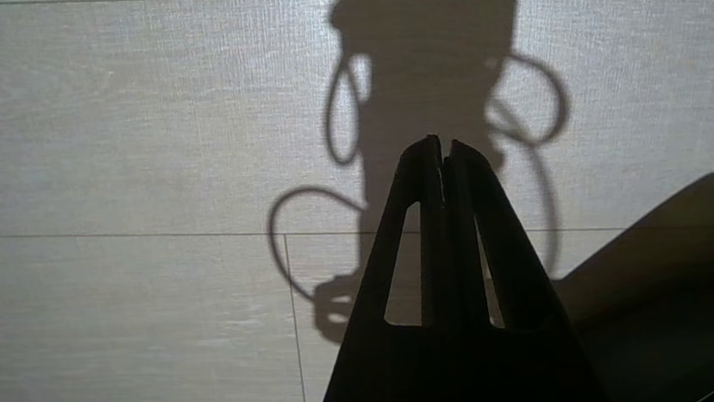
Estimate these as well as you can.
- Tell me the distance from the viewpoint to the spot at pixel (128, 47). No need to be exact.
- 0.44m
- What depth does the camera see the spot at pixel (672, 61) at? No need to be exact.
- 0.41m
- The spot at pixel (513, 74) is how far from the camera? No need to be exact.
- 0.42m
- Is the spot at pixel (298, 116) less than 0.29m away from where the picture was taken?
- Nope
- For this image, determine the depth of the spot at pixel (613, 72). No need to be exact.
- 0.41m
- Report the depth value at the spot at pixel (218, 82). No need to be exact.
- 0.44m
